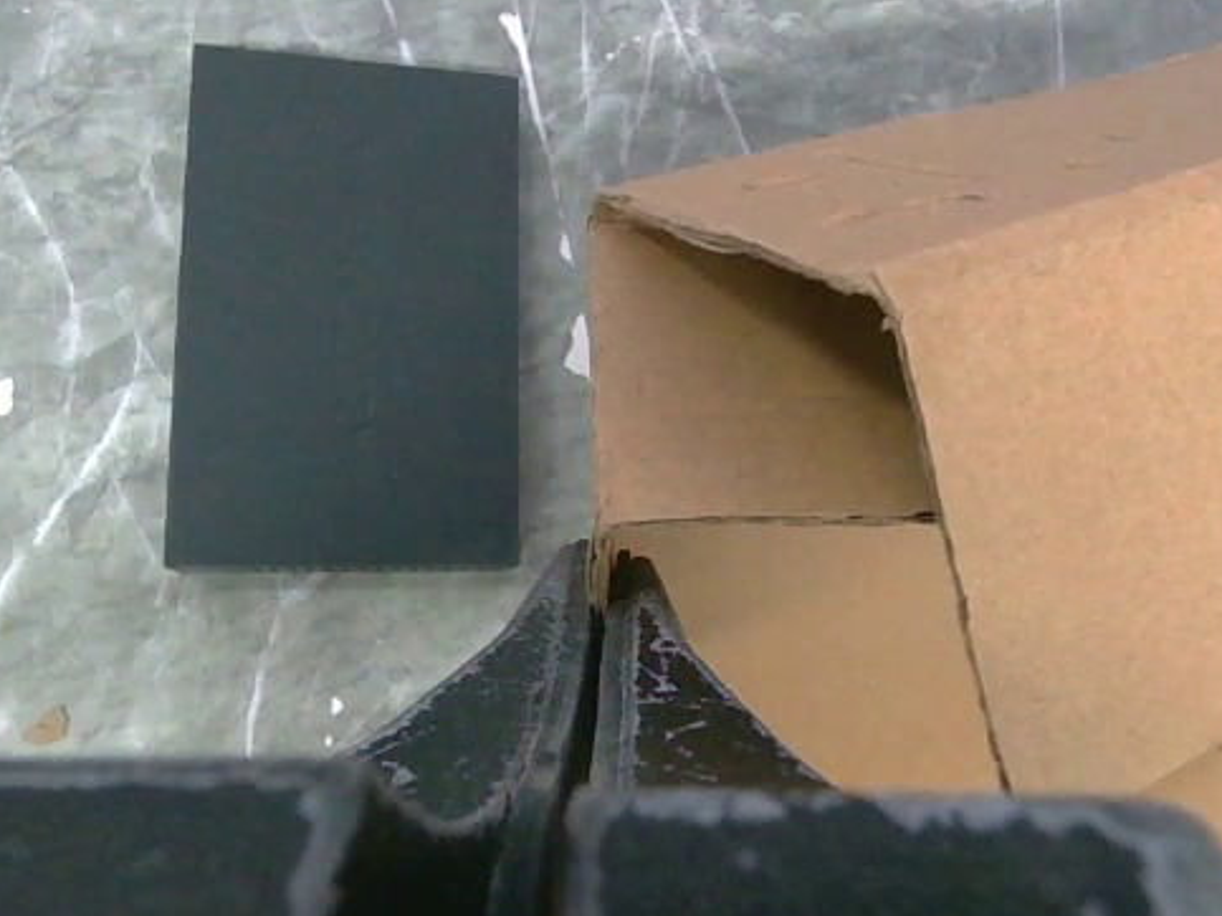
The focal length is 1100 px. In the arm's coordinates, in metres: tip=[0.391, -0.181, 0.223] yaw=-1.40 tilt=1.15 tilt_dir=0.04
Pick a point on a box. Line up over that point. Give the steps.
Box: pixel (1162, 393)
Where the gripper would land: (455, 652)
Gap right in the image ≈ 0.046 m
Gap up in the image ≈ 0.014 m
Image right, in the arm's axes = (cos(yaw), sin(yaw)) = (cos(-1.40), sin(-1.40)) = (0.170, -0.985)
Image up, in the arm's axes = (-sin(yaw), cos(yaw)) = (0.985, 0.170)
Move = gap right × image right + gap up × image up = 0.046 × (0.170, -0.985) + 0.014 × (0.985, 0.170) = (0.022, -0.043) m
New position = tip + move = (0.391, -0.181) + (0.022, -0.043) = (0.413, -0.224) m
Length of the move = √(0.022² + (-0.043)²) = 0.048 m
Lined up before the move (within 0.02 m)? 0.048 ≥ 0.02, so no
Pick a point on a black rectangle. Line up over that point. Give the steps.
Black rectangle: pixel (342, 426)
Where the gripper would land: (455, 652)
Gap right in the image ≈ -0.039 m
Gap up in the image ≈ 0.064 m
Image right, in the arm's axes = (cos(yaw), sin(yaw)) = (cos(-1.40), sin(-1.40)) = (0.170, -0.985)
Image up, in the arm's axes = (-sin(yaw), cos(yaw)) = (0.985, 0.170)
Move = gap right × image right + gap up × image up = -0.039 × (0.170, -0.985) + 0.064 × (0.985, 0.170) = (0.056, 0.049) m
New position = tip + move = (0.391, -0.181) + (0.056, 0.049) = (0.447, -0.132) m
Length of the move = √(0.056² + 0.049²) = 0.074 m
Lined up before the move (within 0.02 m)? 0.074 ≥ 0.02, so no
